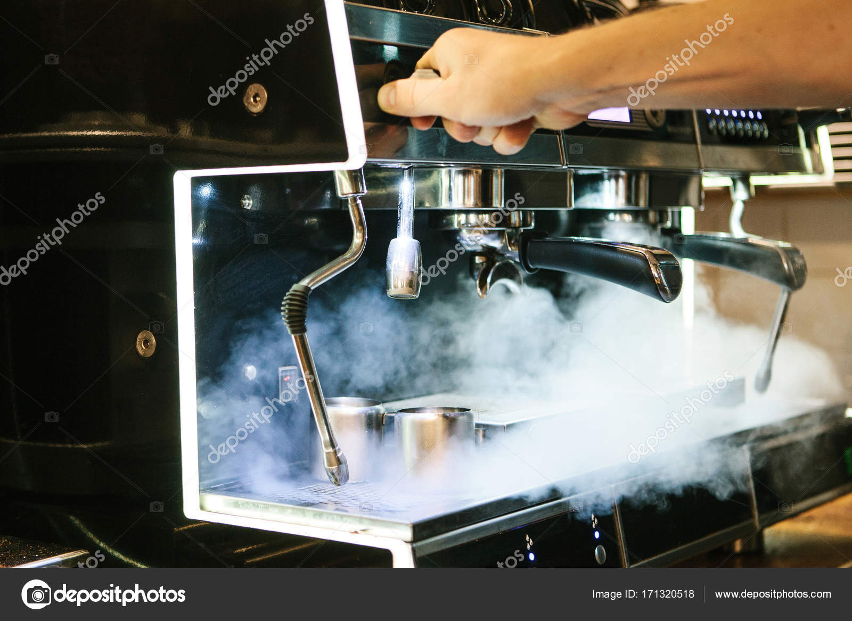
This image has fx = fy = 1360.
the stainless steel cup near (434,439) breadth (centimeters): 6.3
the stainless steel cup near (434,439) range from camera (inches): 42.6
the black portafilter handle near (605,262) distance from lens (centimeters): 116.5
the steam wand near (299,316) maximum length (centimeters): 23.5
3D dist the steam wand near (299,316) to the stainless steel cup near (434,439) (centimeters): 15.8
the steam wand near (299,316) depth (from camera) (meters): 1.009
